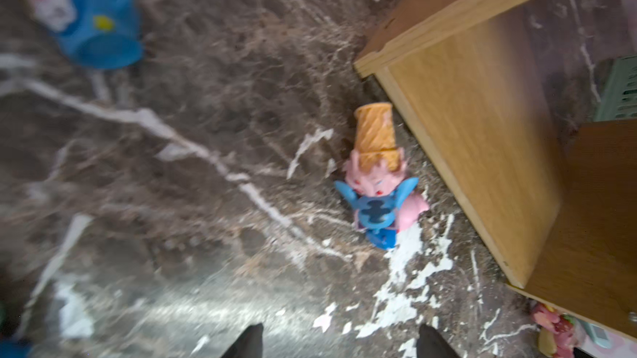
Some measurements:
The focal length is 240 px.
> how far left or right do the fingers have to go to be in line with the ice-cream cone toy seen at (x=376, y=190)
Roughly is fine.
For the fingers to line up with the ice-cream cone toy seen at (x=376, y=190), the hand should shift 2cm to the right.
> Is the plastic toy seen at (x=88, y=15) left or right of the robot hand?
To center on the plastic toy seen at (x=88, y=15), the arm must translate left.
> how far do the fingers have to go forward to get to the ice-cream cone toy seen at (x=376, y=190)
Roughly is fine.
Ignoring sideways offset, the ice-cream cone toy seen at (x=376, y=190) is ahead of the fingertips along the gripper's axis by 8cm.
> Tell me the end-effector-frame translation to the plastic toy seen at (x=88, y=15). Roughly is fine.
Using the gripper's own axes, the move from the fingertips to the plastic toy seen at (x=88, y=15) is 9cm to the left, 10cm up and 4cm forward.
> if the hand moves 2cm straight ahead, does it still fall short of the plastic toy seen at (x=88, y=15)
Yes
